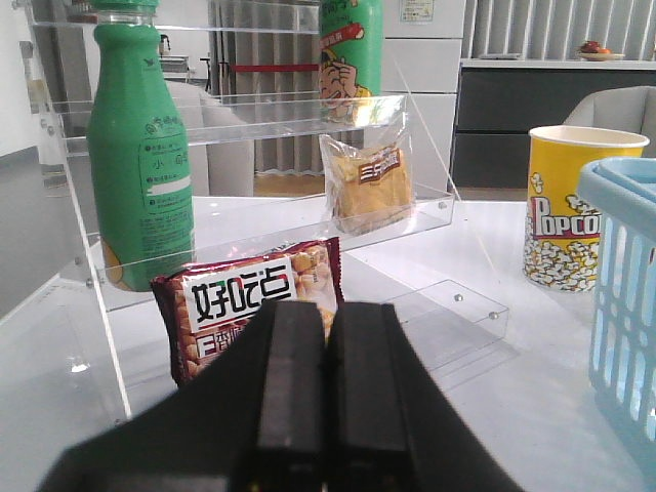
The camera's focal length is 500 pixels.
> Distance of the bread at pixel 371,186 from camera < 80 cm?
yes
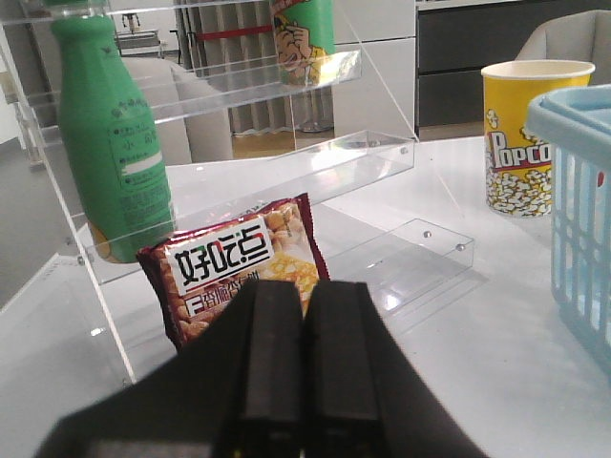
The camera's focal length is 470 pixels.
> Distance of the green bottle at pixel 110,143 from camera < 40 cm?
yes
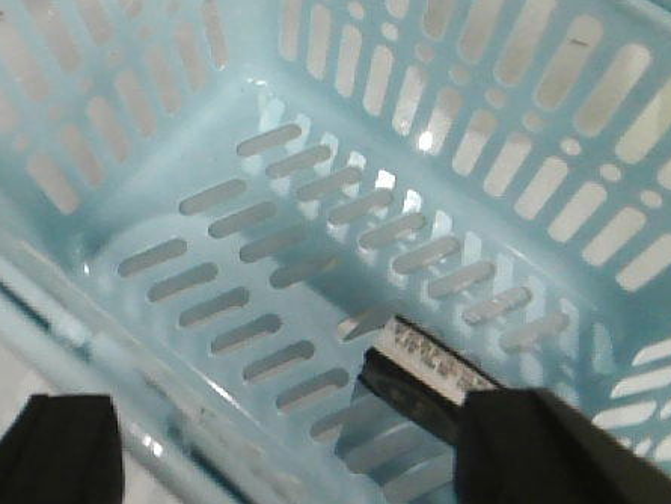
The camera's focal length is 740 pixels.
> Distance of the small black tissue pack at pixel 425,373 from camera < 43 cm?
yes
